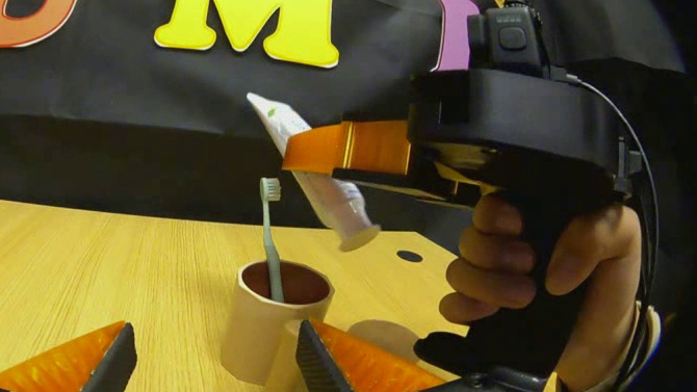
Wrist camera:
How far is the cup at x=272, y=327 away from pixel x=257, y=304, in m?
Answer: 0.021 m.
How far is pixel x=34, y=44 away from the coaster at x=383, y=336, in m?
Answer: 0.707 m.
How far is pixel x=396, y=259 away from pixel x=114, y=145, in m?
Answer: 0.522 m.
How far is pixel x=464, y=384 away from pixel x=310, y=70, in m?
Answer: 0.572 m.
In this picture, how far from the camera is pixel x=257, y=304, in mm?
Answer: 202 mm.
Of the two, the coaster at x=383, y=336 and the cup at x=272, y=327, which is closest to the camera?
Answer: The cup.
